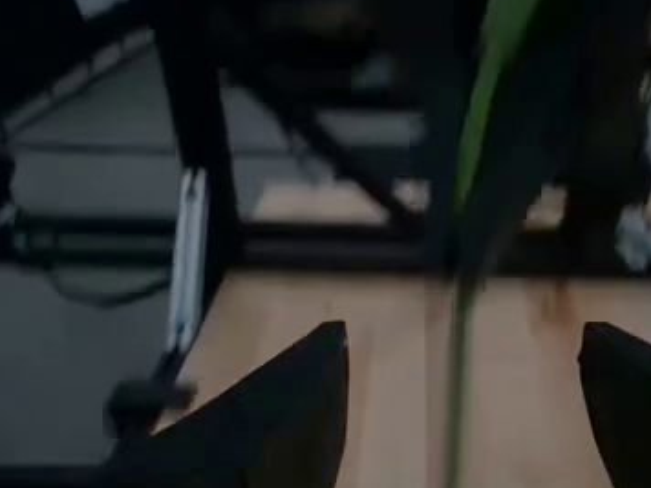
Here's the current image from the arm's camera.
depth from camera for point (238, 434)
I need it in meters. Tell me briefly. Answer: The depth is 0.07 m.
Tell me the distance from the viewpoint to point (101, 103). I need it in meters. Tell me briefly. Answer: Maybe 3.17 m.
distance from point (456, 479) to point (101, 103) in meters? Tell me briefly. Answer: roughly 3.15 m
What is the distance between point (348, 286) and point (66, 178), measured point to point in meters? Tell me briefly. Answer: I get 2.23 m.
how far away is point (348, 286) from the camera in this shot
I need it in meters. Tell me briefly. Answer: Somewhere near 0.56 m.
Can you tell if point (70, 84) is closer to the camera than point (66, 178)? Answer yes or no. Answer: no
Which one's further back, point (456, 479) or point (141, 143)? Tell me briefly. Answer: It's point (141, 143).
